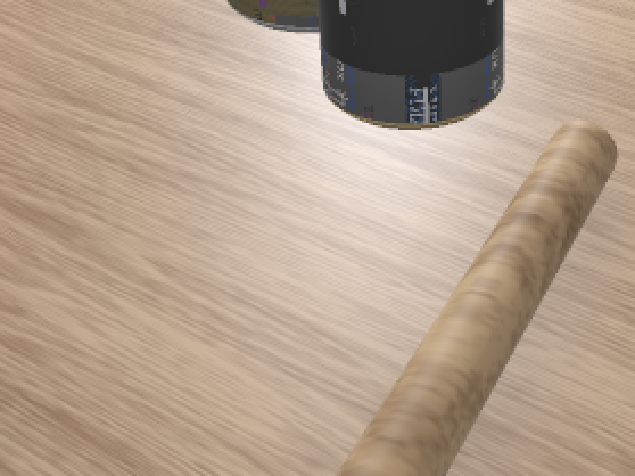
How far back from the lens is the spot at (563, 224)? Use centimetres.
~45.7 centimeters

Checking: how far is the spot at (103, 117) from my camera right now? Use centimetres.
~57.1 centimeters

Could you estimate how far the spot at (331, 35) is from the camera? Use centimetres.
~54.1 centimeters

